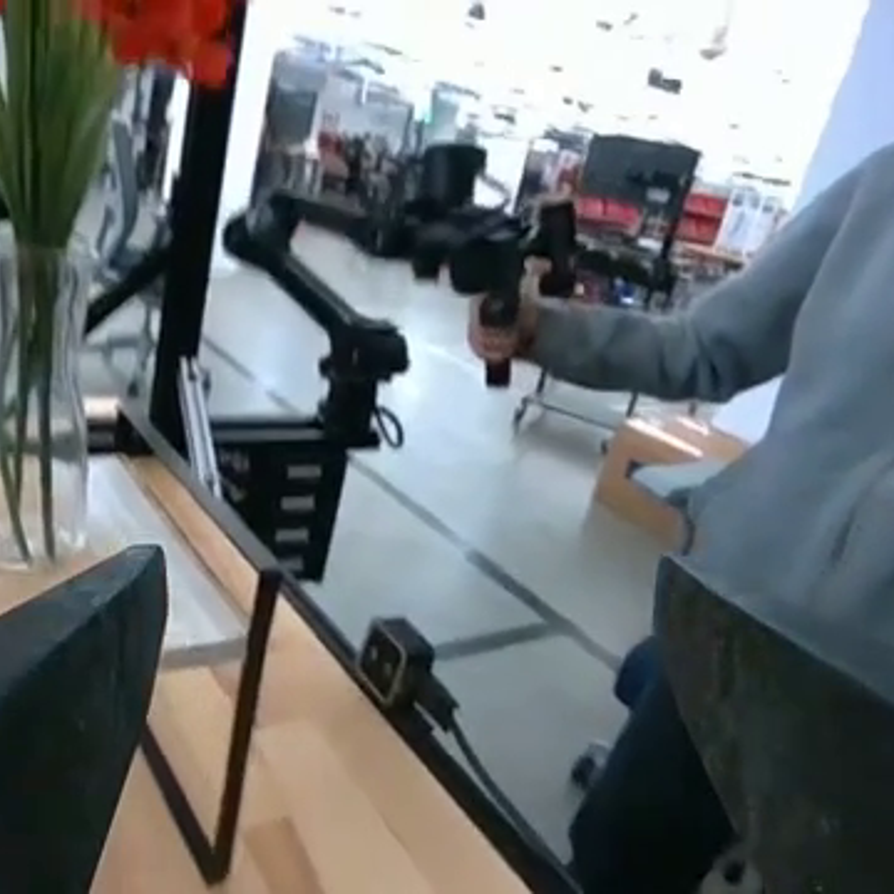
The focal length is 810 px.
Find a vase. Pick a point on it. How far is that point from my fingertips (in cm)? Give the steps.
Where the fingertips would meet: at (424, 594), depth ≈ 11.0 cm
Vase: at (23, 475), depth ≈ 35.5 cm
Forward = object depth − fingertip depth = 35.5 − 11.0 = 24.5 cm
Right of the fingertips ≈ -15.5 cm
Down from the fingertips ≈ -0.9 cm
Distance = √(forward² + right² + down²) = √(24.5² + (-15.5)² + (-0.9)²) = 29.0 cm
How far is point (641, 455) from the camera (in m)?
3.298
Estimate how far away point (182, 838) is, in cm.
41.7
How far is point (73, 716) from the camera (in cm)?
7.8
